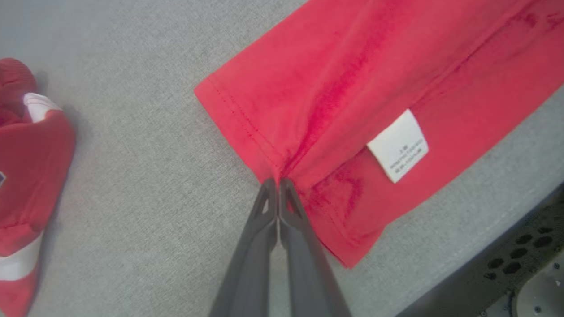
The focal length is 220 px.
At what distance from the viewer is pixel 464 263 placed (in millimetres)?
122

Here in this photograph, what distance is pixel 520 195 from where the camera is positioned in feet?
0.396

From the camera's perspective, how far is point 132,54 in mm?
179

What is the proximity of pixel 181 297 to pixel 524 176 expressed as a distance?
0.724 feet

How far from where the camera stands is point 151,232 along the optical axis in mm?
149

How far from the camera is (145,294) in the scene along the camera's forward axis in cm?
14.6

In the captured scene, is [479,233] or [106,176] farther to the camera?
[106,176]

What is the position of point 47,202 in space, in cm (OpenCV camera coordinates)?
(-18.1, 3.4, 16.2)

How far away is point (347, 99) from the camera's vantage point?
0.387 ft

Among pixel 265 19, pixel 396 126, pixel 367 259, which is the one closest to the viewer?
pixel 396 126

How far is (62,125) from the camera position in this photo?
15.8cm

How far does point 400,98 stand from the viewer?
0.364 feet

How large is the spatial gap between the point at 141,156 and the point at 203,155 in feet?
0.163

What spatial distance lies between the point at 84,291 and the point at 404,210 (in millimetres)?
225

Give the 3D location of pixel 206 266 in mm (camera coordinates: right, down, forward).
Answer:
(-48, 69, 141)

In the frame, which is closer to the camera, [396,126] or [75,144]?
[396,126]

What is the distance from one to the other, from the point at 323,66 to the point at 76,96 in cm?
21.1

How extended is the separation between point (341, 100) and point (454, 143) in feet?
0.209

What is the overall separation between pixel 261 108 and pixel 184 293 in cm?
12.7

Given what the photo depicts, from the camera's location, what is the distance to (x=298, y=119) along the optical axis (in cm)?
11.8

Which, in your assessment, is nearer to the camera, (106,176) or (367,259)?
(367,259)

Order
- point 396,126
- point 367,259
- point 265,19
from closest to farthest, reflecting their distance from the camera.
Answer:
1. point 396,126
2. point 367,259
3. point 265,19

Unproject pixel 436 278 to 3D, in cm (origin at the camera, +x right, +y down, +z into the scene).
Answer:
(8.9, 6.9, 12.5)
